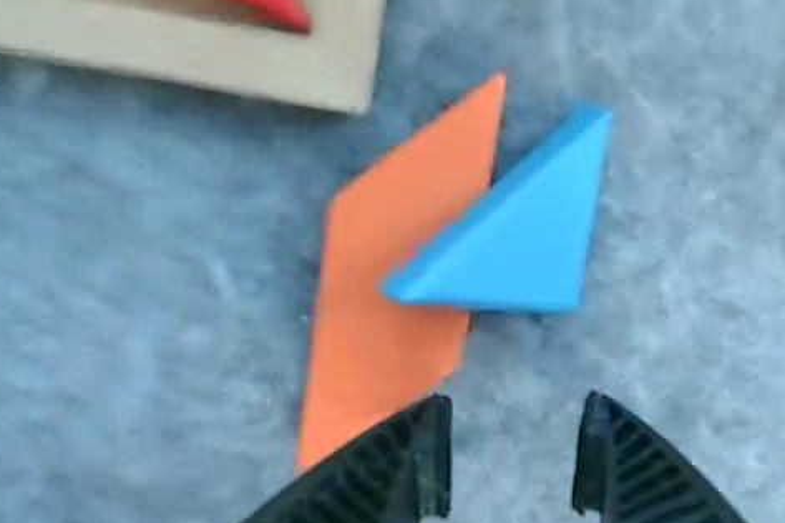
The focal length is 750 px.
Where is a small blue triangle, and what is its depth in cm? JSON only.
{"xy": [513, 229], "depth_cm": 11.5}
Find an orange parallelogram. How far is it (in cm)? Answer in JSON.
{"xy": [357, 337], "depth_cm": 12.5}
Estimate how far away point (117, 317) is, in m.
0.130
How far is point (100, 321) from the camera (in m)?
0.130
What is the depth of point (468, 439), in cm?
13.6
